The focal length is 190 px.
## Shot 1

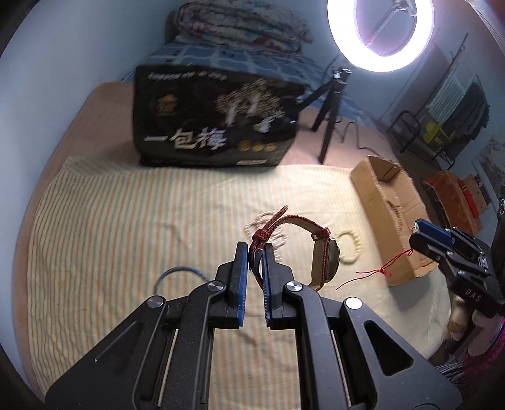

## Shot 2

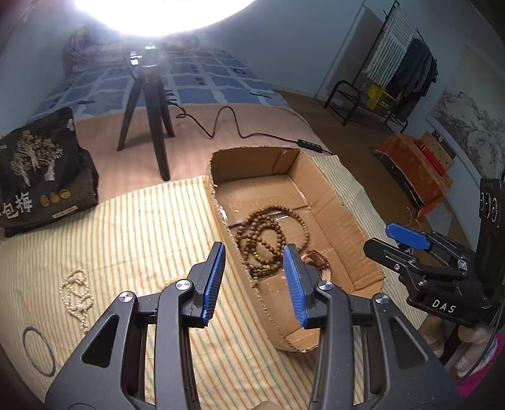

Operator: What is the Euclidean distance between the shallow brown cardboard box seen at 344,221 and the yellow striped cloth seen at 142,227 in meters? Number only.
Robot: 0.284
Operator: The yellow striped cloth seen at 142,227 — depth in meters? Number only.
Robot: 0.222
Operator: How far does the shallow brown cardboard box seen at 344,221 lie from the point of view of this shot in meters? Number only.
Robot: 0.267
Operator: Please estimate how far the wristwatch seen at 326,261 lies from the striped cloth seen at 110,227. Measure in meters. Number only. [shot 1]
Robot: 0.239
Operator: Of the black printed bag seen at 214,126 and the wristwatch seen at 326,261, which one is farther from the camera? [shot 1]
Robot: black printed bag
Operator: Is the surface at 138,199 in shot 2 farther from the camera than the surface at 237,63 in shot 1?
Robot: No.
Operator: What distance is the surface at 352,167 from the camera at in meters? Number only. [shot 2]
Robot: 1.148
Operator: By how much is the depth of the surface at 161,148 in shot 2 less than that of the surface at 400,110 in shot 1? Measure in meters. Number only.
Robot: 1.336
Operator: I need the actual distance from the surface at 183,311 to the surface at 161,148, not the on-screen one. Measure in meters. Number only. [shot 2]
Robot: 0.257
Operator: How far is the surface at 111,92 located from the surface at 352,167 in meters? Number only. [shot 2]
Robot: 1.324
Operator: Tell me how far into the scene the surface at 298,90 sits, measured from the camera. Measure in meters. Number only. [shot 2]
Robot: 1.730
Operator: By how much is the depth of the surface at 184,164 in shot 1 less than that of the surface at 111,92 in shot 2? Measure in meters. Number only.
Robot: 0.141
